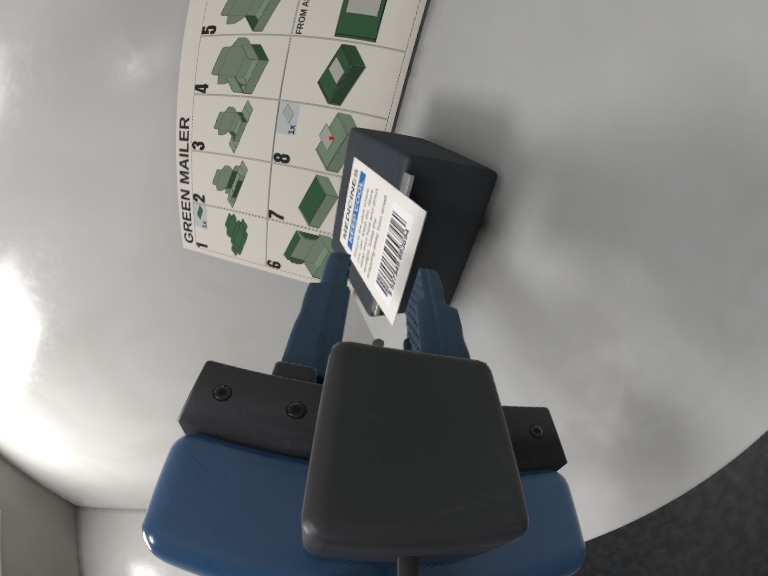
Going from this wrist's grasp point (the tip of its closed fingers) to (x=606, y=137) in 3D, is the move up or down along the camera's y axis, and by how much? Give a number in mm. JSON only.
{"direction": "up", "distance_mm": 77}

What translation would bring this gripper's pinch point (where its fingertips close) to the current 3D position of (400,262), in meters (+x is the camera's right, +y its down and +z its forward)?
(0.012, -0.013, 0.022)

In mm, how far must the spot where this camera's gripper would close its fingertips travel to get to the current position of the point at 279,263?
325

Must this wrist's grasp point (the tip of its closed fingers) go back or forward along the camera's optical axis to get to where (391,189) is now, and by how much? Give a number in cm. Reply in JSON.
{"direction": "forward", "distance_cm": 2.5}

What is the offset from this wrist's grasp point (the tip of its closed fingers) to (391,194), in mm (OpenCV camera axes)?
(7, -54, 25)

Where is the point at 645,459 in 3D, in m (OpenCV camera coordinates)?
(0.136, 0.089, 0.106)

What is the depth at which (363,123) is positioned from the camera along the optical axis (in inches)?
12.57

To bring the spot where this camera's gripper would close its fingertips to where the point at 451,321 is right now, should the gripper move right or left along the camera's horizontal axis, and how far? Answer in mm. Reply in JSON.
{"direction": "right", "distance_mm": 28}

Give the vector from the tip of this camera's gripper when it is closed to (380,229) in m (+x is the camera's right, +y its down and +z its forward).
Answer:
(0.000, -0.036, 0.042)

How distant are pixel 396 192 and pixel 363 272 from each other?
7.2 cm

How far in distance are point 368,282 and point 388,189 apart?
2.70 inches

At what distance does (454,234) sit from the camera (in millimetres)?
213

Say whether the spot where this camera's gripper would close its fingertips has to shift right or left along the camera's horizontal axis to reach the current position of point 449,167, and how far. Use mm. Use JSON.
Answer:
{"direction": "right", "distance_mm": 42}

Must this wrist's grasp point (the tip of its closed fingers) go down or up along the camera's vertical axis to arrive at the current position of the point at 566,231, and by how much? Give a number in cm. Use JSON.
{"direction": "up", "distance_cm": 3.0}

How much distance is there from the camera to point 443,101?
0.796 ft

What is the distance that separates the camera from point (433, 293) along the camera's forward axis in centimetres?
13.4

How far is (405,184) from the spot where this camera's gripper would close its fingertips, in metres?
0.059

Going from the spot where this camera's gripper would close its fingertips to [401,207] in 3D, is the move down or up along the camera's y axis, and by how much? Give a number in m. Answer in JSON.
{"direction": "up", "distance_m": 0.044}

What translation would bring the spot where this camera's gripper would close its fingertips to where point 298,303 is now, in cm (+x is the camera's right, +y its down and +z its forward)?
(-19.6, 3.8, 55.3)

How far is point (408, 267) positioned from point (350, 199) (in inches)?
4.07
